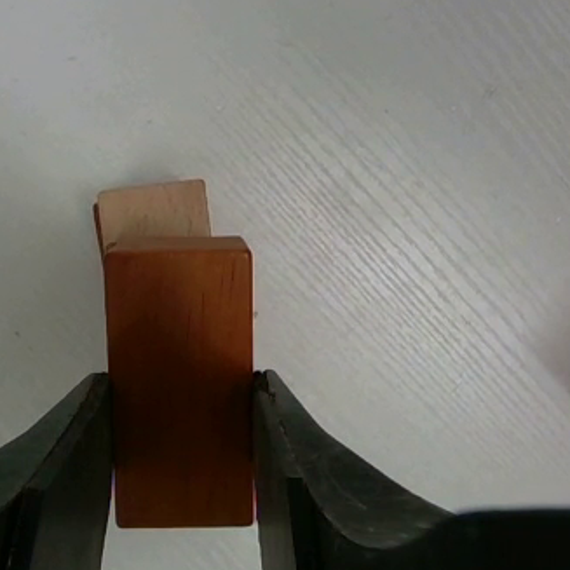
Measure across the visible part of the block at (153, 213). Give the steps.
Real size ≈ 3.1 cm
Edges: (96, 221), (207, 206)
Size in the image = √((207 - 96)² + (221 - 206)²) = 112 px
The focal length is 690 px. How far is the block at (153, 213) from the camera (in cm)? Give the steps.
Depth = focal length × real size / size in the image = 690 × 3.1 / 112 = 19.1 cm
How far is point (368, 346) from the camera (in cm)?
22.3
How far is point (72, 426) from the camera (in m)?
0.111
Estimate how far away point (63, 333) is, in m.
0.221
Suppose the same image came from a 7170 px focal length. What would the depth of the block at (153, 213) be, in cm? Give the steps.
Depth = focal length × real size / size in the image = 7170 × 3.1 / 112 = 198.5 cm
